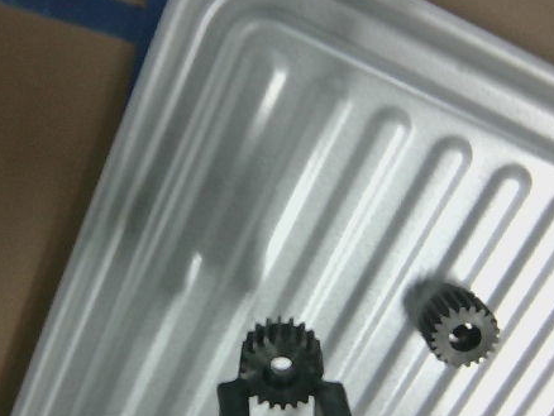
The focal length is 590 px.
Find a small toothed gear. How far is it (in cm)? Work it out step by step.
Pixel: (281, 353)
Opposite edges: (240, 359), (322, 366)
Apparent size = sqrt((322 - 240)^2 + (366 - 359)^2) = 82 px
Real size: about 2.3 cm
Distance = focal length * real size / apparent size = 590 * 2.3 / 82 = 16.5 cm
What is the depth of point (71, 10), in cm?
16.1
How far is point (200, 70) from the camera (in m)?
0.16
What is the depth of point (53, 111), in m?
0.17
